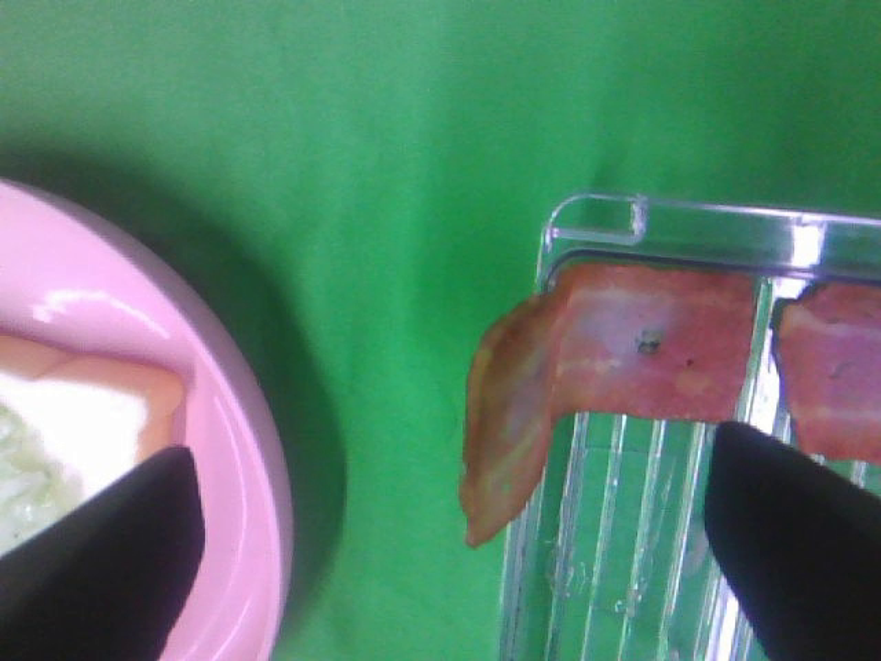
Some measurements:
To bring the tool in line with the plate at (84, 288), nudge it left.
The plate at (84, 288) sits 219 millimeters from the camera.
